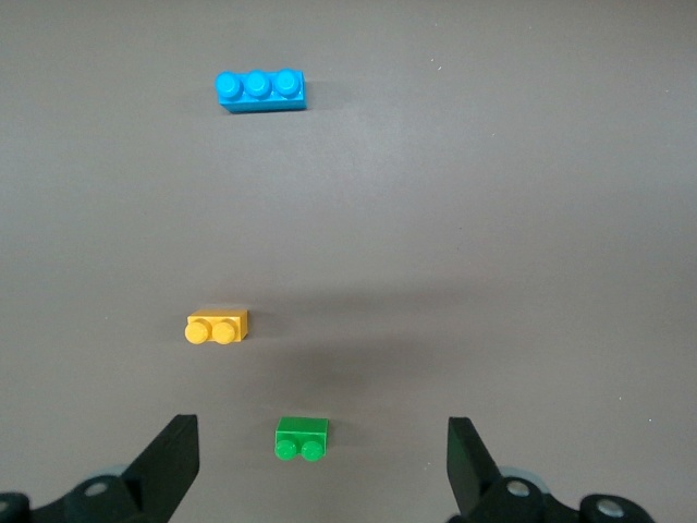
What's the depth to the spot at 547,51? About 49.6 cm
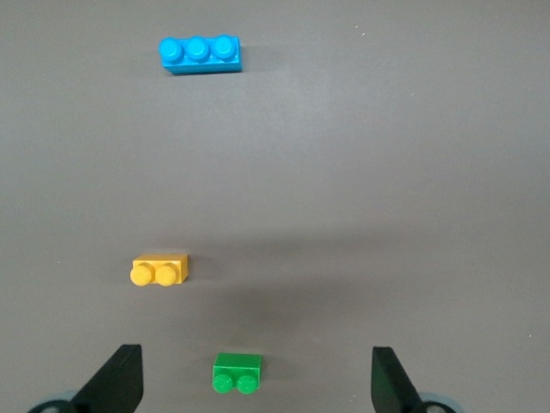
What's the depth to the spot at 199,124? About 52.0 cm
